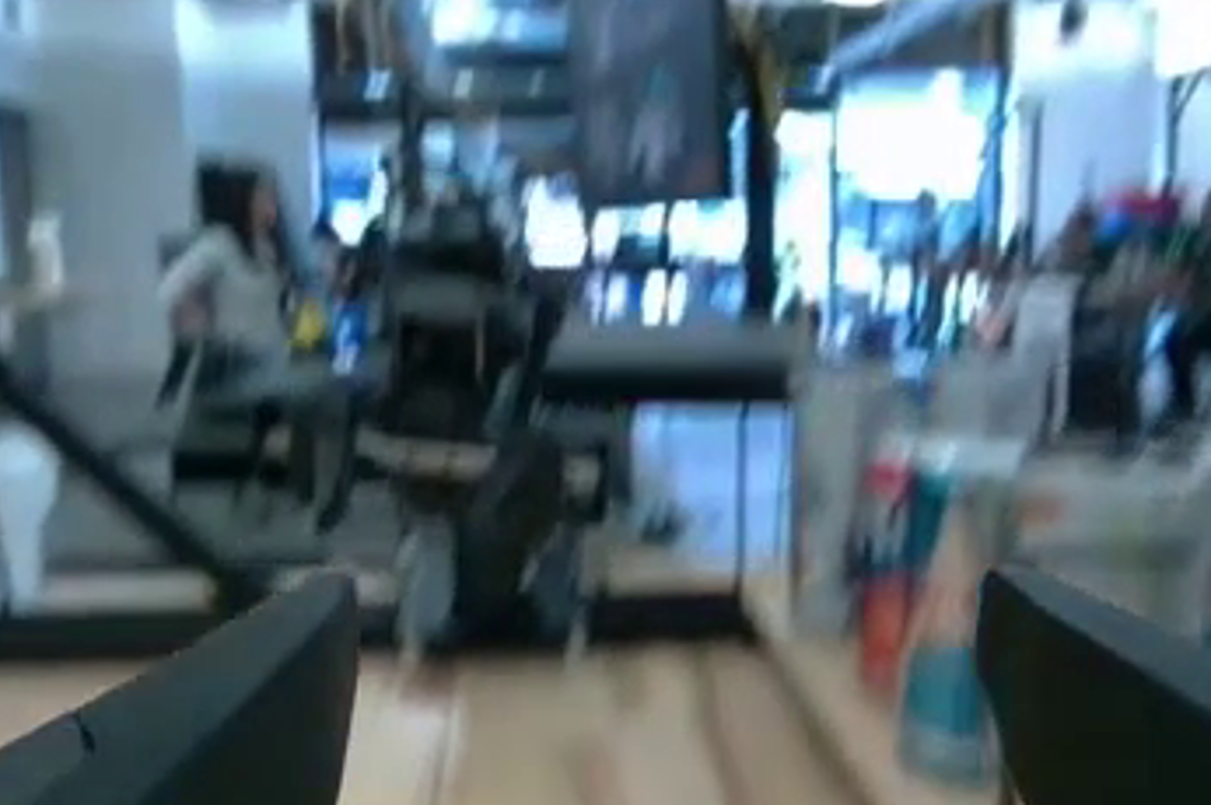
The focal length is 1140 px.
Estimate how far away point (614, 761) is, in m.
0.592
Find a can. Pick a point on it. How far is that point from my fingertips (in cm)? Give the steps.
Where the fingertips would meet: pixel (685, 607), depth ≈ 10.9 cm
Can: pixel (883, 565), depth ≈ 53.7 cm
Forward = object depth - fingertip depth = 53.7 - 10.9 = 42.8 cm
Right of the fingertips ≈ 13.6 cm
Down from the fingertips ≈ 5.3 cm
Distance = sqrt(forward^2 + right^2 + down^2) = sqrt(42.8^2 + 13.6^2 + 5.3^2) = 45.2 cm
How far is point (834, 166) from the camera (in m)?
4.784
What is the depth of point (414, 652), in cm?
73.7
